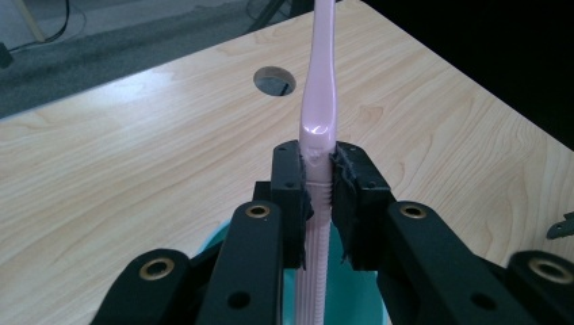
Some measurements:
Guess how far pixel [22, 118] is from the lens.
Roughly 10.1 inches

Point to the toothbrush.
[317, 114]

